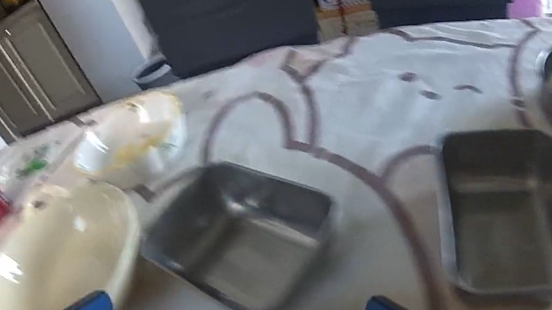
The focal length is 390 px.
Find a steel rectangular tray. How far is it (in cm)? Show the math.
Location: (241, 233)
Opposite edges: (205, 292), (273, 177)
Size in pixels = √((273 − 205)² + (292 − 177)²) = 134 px
True size ≈ 10.5 cm
Distance = focal length × true size ÷ size in pixels = 390 × 10.5 ÷ 134 = 30.6 cm
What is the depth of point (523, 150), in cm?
24.4
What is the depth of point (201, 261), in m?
0.329
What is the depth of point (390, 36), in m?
0.467
